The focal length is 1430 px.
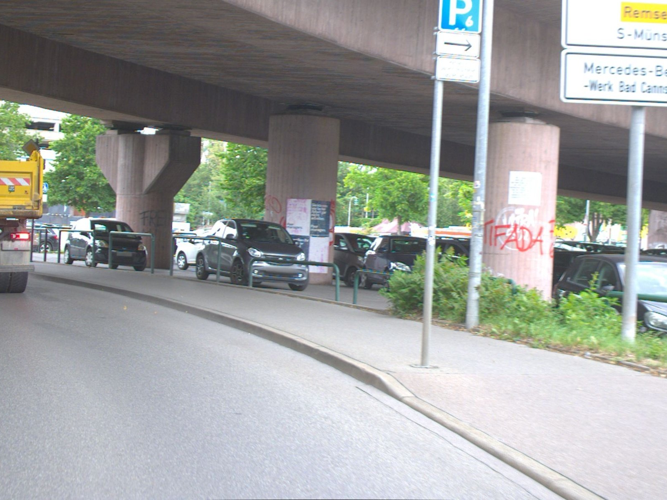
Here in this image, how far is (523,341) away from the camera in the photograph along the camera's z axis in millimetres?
17765

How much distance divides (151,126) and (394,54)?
2208cm

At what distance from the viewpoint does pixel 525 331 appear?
18.0 m

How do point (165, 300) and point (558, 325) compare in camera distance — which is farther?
point (165, 300)

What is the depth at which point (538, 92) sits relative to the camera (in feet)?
112

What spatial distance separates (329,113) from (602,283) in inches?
905

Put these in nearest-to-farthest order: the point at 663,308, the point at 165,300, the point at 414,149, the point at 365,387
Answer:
the point at 365,387
the point at 663,308
the point at 165,300
the point at 414,149

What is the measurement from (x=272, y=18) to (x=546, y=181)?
424 inches

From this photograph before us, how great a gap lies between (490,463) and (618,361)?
6358 mm

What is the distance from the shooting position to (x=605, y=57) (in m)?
18.6

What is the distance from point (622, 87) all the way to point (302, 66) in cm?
1724

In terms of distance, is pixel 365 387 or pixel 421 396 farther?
pixel 365 387

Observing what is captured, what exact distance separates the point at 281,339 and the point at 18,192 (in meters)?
9.88

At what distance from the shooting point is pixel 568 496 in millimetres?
7879

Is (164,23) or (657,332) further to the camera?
(164,23)

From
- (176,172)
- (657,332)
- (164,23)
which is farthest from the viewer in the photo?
(176,172)

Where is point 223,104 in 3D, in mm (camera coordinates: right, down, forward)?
(-3805, -4982, 49274)

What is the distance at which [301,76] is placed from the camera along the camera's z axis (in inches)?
1385

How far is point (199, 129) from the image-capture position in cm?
4863

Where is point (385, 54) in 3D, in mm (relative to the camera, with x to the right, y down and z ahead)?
(1089, -4033, 29703)

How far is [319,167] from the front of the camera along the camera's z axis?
130ft

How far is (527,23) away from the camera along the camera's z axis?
1334 inches

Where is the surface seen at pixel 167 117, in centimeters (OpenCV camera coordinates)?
(-552, -437, 4734)
